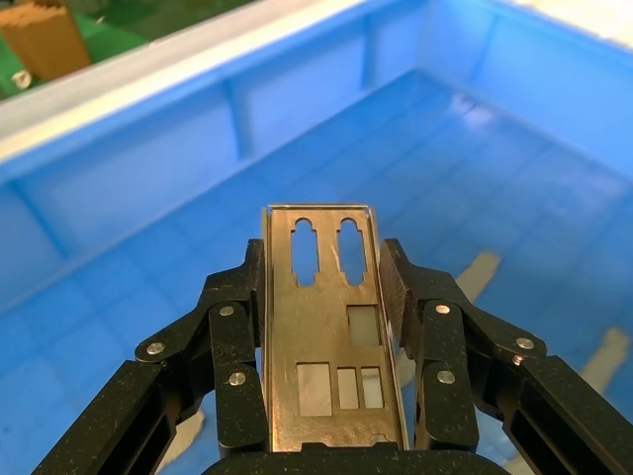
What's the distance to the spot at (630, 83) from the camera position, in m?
The distance between the lens and the spot at (630, 83) is 0.262 meters.
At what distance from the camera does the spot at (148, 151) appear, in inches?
The depth of the spot at (148, 151) is 8.8 inches.
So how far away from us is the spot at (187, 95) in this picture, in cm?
The z-distance from the camera to the spot at (187, 95) is 21.9 centimeters.
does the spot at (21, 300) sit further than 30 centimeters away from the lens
No.
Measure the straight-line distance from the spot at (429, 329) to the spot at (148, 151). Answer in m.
Straight-line distance, the spot at (429, 329) to the spot at (148, 151): 0.176 meters.
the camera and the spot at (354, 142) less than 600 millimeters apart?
Yes.
